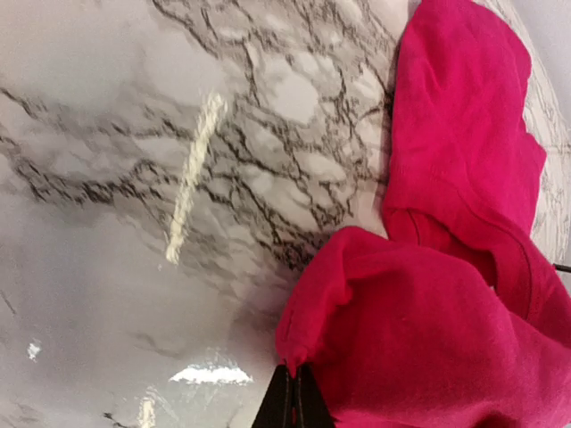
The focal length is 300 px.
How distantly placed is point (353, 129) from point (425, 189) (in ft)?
0.161

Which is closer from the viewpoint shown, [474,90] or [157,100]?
[157,100]

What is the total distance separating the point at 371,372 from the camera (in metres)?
0.091

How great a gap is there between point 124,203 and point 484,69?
0.213 meters

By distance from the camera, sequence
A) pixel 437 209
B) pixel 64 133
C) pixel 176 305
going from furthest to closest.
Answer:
1. pixel 437 209
2. pixel 176 305
3. pixel 64 133

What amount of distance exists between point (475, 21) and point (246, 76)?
0.177 m

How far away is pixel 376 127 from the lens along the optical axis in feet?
0.452

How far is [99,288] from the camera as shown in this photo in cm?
8.3

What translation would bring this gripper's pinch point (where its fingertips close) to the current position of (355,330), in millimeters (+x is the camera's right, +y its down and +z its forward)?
(22, -13, 10)

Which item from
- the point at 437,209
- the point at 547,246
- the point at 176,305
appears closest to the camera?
the point at 176,305

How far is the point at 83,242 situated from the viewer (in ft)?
0.262

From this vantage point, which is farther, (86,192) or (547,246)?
(547,246)

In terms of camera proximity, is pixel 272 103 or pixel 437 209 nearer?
pixel 272 103

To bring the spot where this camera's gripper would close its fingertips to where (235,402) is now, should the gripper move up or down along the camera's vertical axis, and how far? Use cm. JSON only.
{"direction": "down", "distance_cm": 2.5}

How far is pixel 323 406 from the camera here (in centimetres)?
6.6

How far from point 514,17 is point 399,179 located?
39.5 cm

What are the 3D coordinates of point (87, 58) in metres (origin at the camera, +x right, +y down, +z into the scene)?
(-0.067, -0.053, 0.073)

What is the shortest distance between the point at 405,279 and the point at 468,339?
0.032 metres

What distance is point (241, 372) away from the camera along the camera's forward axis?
112 millimetres

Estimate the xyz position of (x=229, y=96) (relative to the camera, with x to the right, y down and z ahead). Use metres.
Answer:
(-0.022, -0.044, 0.101)

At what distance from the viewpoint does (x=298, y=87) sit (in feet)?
0.375

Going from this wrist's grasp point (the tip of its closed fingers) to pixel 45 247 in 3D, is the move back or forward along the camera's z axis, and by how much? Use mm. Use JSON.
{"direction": "back", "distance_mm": 20}

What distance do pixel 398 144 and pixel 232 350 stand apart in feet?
0.388

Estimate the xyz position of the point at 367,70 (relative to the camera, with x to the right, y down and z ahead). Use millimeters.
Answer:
(37, -73, 133)

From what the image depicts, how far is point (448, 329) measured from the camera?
8.9 cm

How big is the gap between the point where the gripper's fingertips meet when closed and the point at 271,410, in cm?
2.9

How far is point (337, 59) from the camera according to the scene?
0.123m
